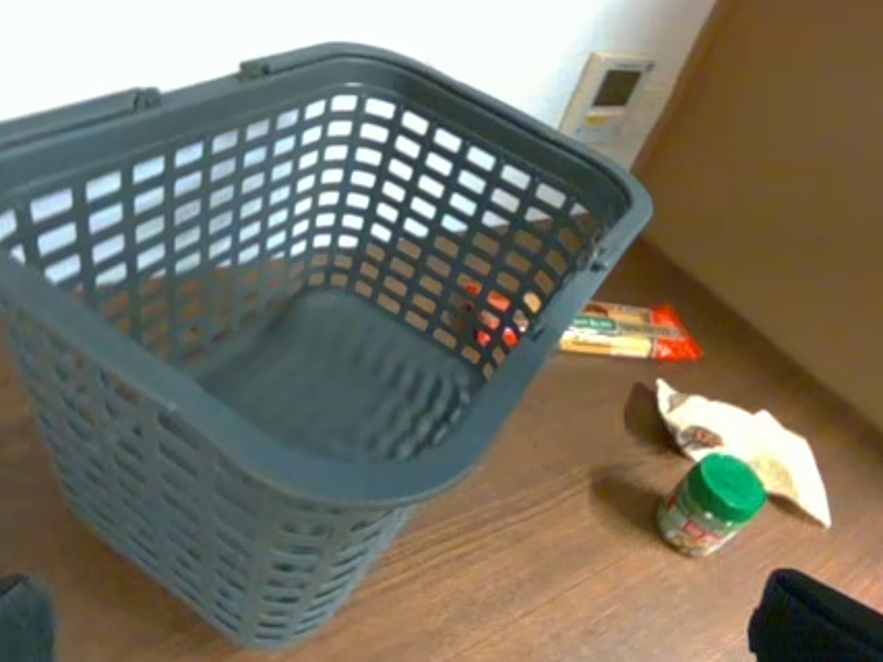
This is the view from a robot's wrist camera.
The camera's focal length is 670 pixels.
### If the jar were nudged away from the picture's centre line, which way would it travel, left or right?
Right.

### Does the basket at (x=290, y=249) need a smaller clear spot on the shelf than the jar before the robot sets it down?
No.

